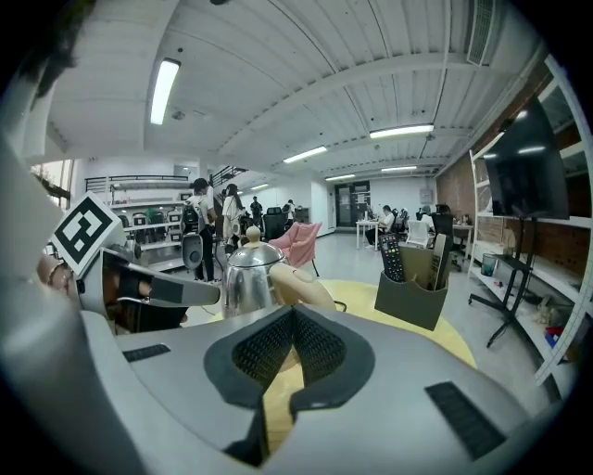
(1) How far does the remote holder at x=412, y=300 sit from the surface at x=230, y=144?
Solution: 3.98m
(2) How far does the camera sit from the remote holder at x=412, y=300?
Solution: 0.25m
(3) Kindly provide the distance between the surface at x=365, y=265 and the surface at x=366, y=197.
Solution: 3.43m
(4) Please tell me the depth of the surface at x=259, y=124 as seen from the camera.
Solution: 2.28m
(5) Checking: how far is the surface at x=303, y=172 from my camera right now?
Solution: 4.84m
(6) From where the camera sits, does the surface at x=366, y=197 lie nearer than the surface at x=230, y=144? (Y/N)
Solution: N
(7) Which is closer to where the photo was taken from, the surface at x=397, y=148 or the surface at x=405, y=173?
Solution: the surface at x=397, y=148
